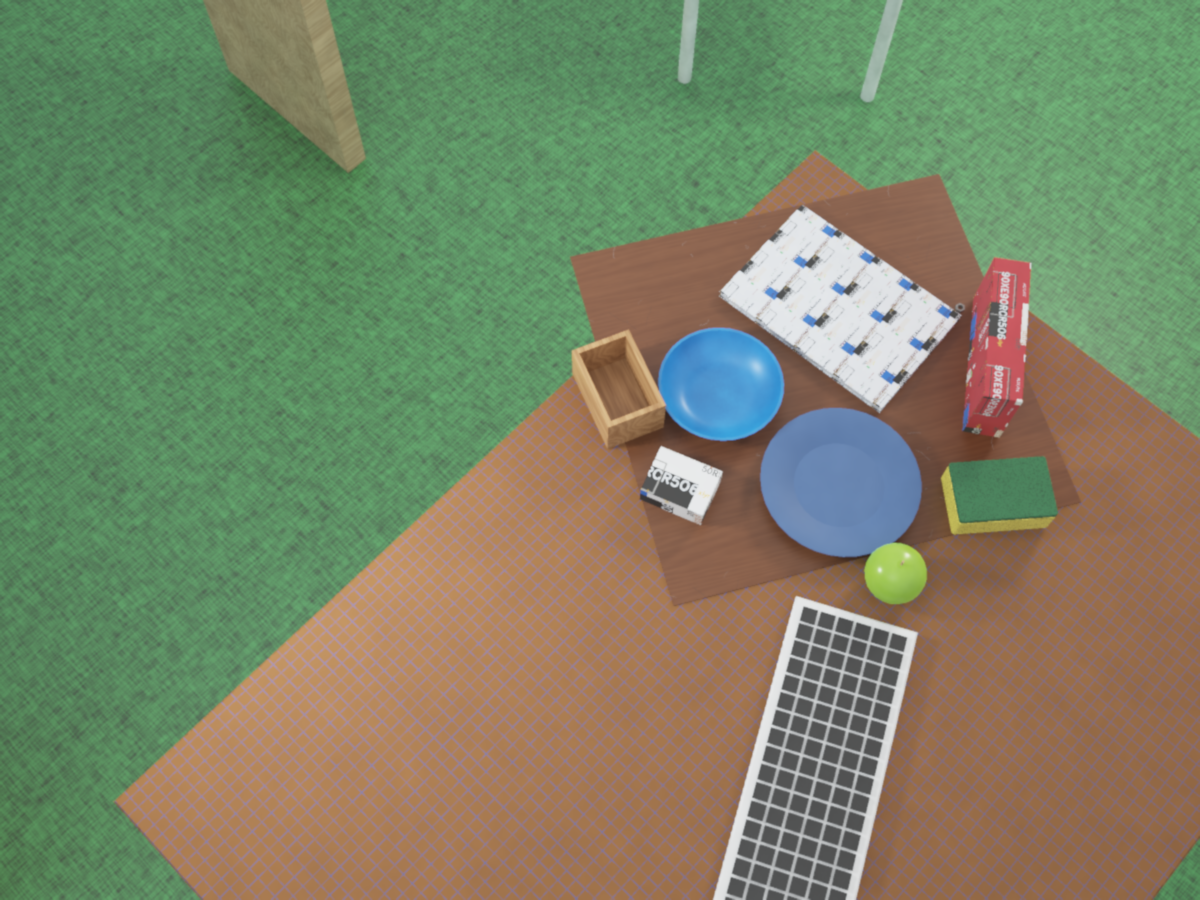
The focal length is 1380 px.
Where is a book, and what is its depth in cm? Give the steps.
Pixel: (840, 307)
Edges: (761, 248), (920, 364)
Apparent size = sqrt((920 - 761)**2 + (364 - 248)**2) = 197 px
Actual size ~ 23.0 cm
Depth = focal length * actual size / apparent size = 1380 * 23.0 / 197 = 161.1 cm
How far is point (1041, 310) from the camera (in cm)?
265.9
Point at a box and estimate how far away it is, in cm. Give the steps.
Pixel: (997, 348)
Edges: (990, 435), (1005, 259)
Apparent size = sqrt((1005 - 990)**2 + (435 - 259)**2) = 177 px
Actual size ~ 19.3 cm
Depth = focal length * actual size / apparent size = 1380 * 19.3 / 177 = 150.5 cm
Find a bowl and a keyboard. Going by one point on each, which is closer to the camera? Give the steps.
Bowl: pixel (721, 384), depth ~ 155.8 cm
Keyboard: pixel (818, 759), depth ~ 138.2 cm
Compare the depths: 138.2 < 155.8
Answer: keyboard
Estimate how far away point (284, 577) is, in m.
2.44
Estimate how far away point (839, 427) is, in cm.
153.0
